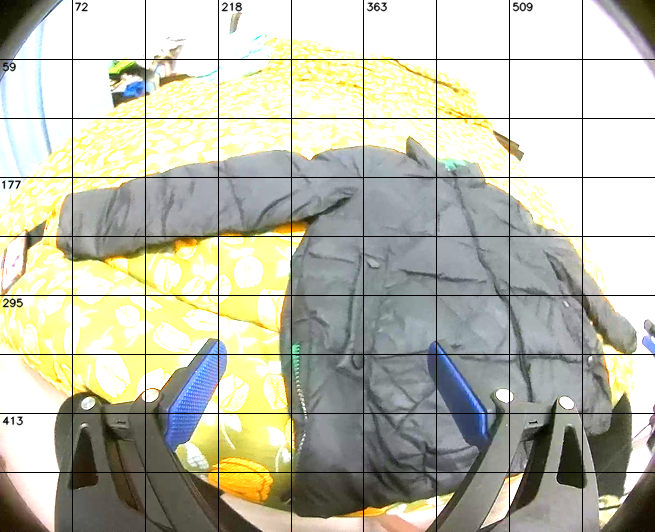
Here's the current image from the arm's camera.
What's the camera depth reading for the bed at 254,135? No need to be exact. 0.47 metres
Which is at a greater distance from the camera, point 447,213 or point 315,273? point 447,213
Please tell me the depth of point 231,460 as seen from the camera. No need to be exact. 0.13 metres
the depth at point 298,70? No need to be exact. 0.99 metres
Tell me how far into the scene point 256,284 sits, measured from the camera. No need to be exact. 0.26 metres
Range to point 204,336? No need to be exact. 0.20 metres
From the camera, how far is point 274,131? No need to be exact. 0.49 metres
